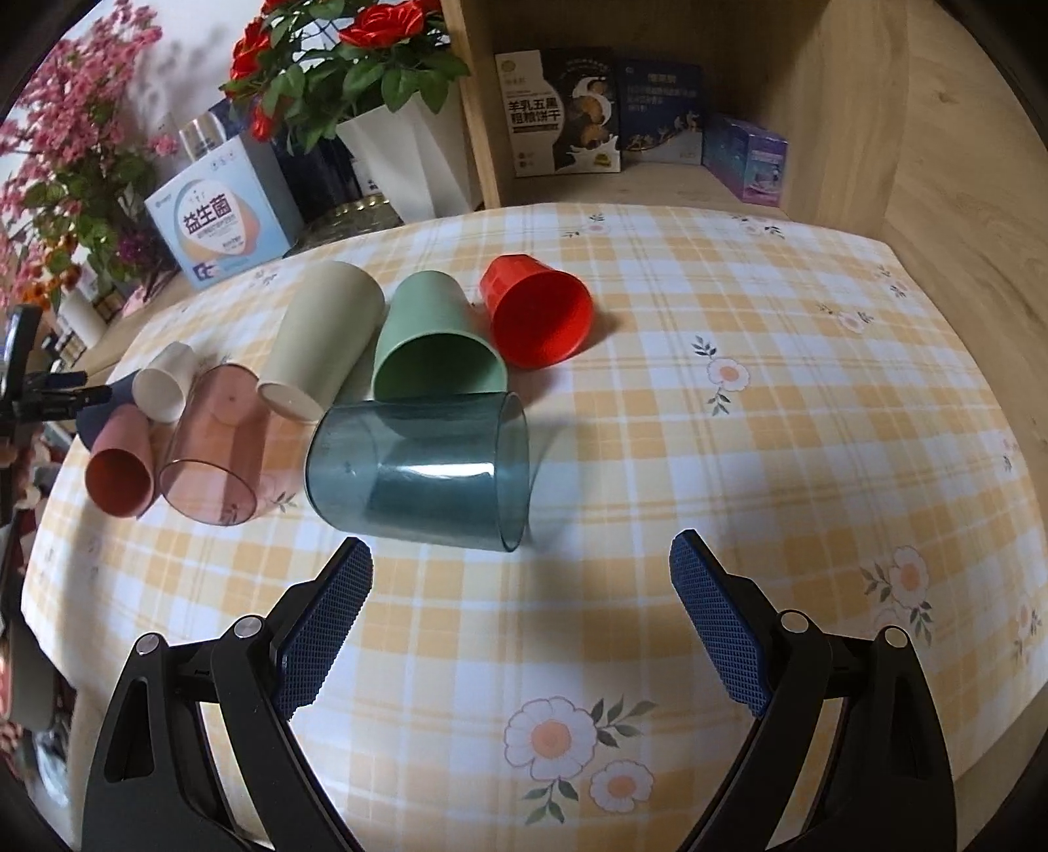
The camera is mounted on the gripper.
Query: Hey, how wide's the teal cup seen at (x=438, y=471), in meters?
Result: 0.061 meters
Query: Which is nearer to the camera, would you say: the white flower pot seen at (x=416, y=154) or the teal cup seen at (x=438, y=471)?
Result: the teal cup
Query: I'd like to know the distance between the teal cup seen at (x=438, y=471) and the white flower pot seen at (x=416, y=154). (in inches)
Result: 16.5 inches
